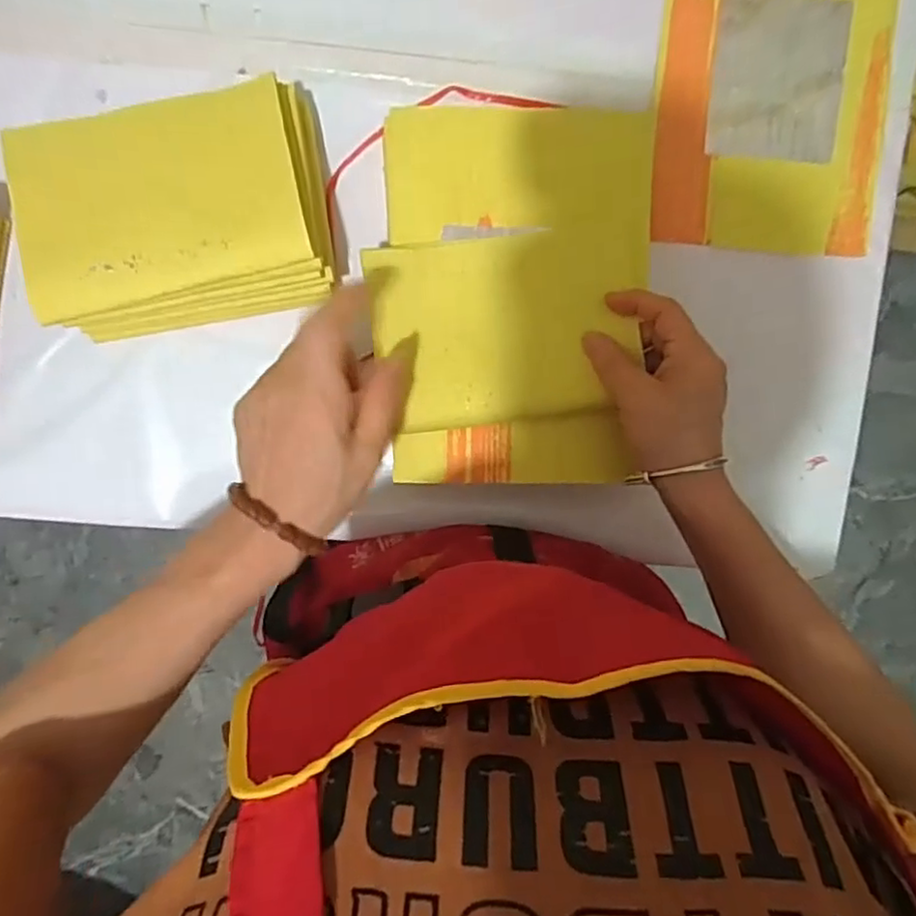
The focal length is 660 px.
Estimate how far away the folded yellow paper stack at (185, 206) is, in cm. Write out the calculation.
Edge pixels: (14, 234), (328, 170)
Real size ~ 19.2 cm
Size in the image = sqrt((328 - 14)**2 + (234 - 170)**2) = 320 px
Distance = focal length * real size / size in the image = 660 * 19.2 / 320 = 39.6 cm
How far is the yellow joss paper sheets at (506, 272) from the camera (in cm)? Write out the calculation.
Edge pixels: (501, 108), (501, 482)
Real size ~ 22.9 cm
Size in the image = 482 - 108 = 374 px
Distance = focal length * real size / size in the image = 660 * 22.9 / 374 = 40.4 cm
